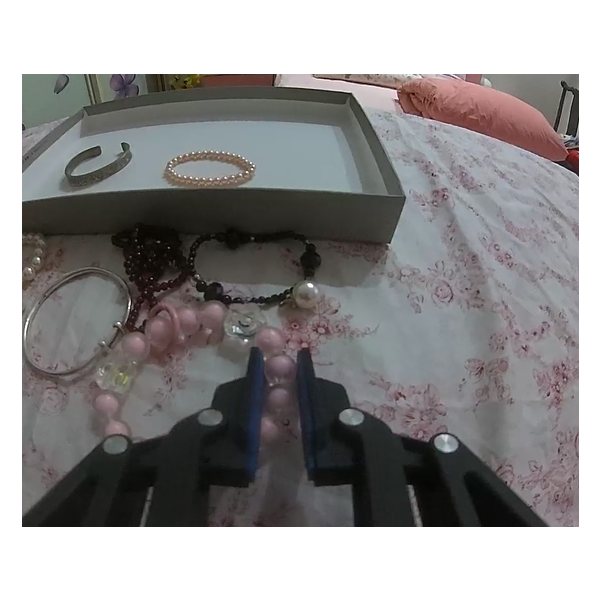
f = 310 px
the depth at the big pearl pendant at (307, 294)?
about 14.6 cm

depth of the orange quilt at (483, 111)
about 84.8 cm

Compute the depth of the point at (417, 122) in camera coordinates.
about 32.6 cm

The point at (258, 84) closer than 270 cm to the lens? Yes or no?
yes

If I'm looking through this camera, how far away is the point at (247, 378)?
about 9.8 cm

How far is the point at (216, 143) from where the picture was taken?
about 24.7 cm

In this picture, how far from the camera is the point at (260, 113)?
about 28.3 cm

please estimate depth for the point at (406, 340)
about 14.4 cm

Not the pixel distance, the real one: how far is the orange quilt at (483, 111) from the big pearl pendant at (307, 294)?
about 120.5 cm

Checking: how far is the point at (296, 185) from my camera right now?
about 21.0 cm

